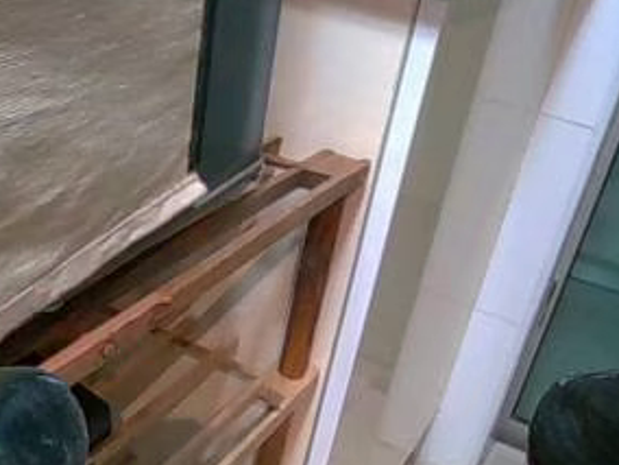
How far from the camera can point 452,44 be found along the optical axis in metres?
0.64

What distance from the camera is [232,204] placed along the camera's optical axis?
53.7cm

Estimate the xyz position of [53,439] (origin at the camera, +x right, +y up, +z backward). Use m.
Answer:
(-0.028, -0.022, -0.090)

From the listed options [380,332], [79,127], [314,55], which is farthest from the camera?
[380,332]

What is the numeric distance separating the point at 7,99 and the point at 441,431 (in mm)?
1072

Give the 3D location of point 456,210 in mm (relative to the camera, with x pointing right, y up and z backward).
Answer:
(141, 20, -869)

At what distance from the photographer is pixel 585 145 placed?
1.10 m

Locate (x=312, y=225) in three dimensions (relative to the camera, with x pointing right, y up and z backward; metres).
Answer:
(0.001, 0.004, -0.651)

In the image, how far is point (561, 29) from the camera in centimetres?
101.6

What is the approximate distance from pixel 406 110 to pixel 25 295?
0.37m

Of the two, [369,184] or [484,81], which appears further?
[484,81]

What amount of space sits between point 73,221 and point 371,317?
40.8cm

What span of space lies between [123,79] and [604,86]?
84.1 centimetres

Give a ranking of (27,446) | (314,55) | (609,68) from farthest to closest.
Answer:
1. (609,68)
2. (314,55)
3. (27,446)

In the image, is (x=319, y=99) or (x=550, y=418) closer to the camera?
(x=550, y=418)

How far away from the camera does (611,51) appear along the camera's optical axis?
3.499 ft

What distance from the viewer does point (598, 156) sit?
1.13 metres

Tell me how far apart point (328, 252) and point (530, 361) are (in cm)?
70.9

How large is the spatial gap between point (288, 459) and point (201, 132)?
397 mm

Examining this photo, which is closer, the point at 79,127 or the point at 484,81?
the point at 79,127

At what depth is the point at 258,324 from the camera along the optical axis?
0.70 m

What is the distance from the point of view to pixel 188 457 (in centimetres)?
61.6

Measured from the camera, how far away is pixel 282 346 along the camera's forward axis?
711 mm
